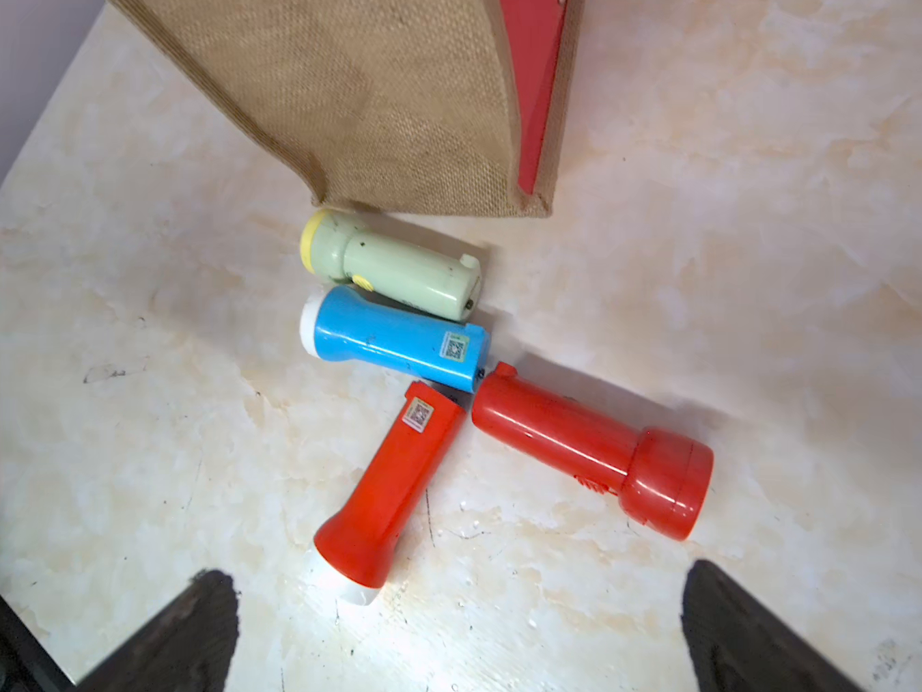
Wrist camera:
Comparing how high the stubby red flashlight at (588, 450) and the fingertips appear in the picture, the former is higher.
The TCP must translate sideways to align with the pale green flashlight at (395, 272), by 4.3 cm to the left.
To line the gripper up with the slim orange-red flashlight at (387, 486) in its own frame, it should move 4.3 cm to the left and 10.3 cm down.
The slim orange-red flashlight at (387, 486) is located 17.6 cm from the end effector's fingertips.
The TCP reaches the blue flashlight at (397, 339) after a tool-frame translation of 4.0 cm to the left, 4.2 cm down and 19.0 cm forward.
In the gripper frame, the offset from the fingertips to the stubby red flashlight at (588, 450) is 6.5 cm to the right, 6.8 cm down and 12.4 cm forward.
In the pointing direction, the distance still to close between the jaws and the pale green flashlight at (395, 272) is 21.7 cm.
